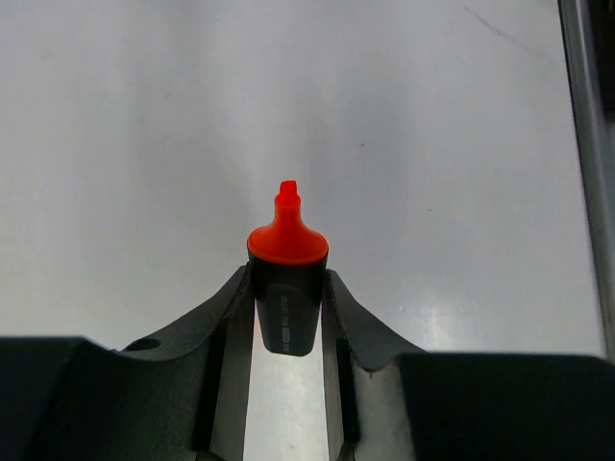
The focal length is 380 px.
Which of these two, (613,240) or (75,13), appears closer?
(613,240)

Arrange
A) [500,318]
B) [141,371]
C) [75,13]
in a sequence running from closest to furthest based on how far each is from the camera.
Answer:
[141,371]
[500,318]
[75,13]

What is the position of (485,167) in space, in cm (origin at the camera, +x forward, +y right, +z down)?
(34.8, 16.7, -6.1)

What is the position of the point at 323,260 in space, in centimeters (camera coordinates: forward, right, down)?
(12.8, 0.6, 0.9)

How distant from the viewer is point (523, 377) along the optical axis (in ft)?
0.109

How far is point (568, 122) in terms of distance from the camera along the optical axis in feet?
1.147

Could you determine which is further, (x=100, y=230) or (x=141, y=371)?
(x=100, y=230)

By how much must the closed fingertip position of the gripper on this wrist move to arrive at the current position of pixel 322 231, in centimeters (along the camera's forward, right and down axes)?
(19.6, 2.1, -1.9)

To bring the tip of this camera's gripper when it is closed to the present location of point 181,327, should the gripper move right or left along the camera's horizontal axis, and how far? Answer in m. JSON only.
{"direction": "left", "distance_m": 0.023}

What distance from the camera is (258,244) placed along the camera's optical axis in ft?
0.418

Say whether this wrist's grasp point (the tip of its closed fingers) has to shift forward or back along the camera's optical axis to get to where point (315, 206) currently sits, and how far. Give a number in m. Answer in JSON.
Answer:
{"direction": "forward", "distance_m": 0.198}

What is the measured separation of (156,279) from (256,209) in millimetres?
112

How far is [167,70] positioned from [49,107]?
11.9 cm

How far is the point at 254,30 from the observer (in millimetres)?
359

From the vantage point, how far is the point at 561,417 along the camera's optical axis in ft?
0.102

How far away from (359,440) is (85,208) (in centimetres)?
36.5

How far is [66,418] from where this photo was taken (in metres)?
0.032

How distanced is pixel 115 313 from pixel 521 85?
1.427 feet

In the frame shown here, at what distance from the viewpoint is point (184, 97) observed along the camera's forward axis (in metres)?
0.356

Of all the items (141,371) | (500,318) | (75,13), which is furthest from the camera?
(75,13)

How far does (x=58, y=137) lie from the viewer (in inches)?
13.99

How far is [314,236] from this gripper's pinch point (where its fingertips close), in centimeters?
3.0

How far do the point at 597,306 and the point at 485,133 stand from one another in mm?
187

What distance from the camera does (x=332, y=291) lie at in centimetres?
11.5

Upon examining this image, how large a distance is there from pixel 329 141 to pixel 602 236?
0.867 feet

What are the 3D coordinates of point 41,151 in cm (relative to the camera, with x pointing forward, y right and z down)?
(35.5, -25.2, -7.8)
